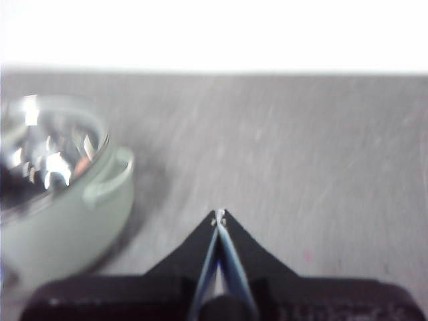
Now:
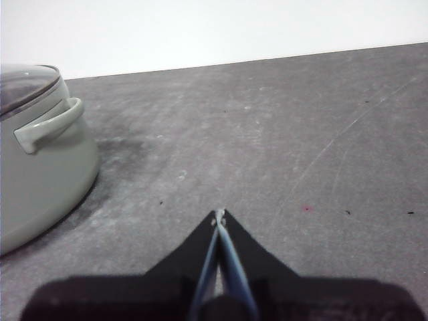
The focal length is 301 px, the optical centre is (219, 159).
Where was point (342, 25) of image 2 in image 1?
[349, 45]
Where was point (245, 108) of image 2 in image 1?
[257, 132]
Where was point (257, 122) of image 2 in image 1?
[268, 151]
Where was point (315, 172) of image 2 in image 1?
[318, 216]
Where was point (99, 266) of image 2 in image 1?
hidden
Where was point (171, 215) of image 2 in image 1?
hidden
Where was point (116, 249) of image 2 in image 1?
hidden
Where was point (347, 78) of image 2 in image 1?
[350, 106]
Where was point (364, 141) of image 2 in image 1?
[360, 186]
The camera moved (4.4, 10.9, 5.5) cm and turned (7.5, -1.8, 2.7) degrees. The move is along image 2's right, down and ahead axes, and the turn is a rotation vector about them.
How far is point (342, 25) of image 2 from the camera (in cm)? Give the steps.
Match in image 1: (349, 45)
Lens distortion: small
With the camera's turn undone = (349, 45) rotated by (-7.5, 1.8, -2.7) degrees = (350, 81)
Shift in y = 81 − 25 = 56 px
Pixels from centre = 81 − 159 = -78 px
Depth = (focal length × move down − pixels from centre × move ahead) / shift = (301 × 10.9 − (-78) × 5.5) / 56 = (3280.9 − (-429)) / 56 = 3709.9 / 56 = 66.2 cm
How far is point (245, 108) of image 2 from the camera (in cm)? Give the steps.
Match in image 1: (257, 132)
Lens distortion: small
With the camera's turn undone = (257, 132) rotated by (-7.5, 1.8, -2.7) degrees = (266, 169)
Shift in y = 169 − 108 = 61 px
Pixels from centre = 169 − 159 = 10 px
Depth = (focal length × move down − pixels from centre × move ahead) / shift = (301 × 10.9 − 10 × 5.5) / 61 = (3280.9 − 55) / 61 = 3225.9 / 61 = 52.9 cm
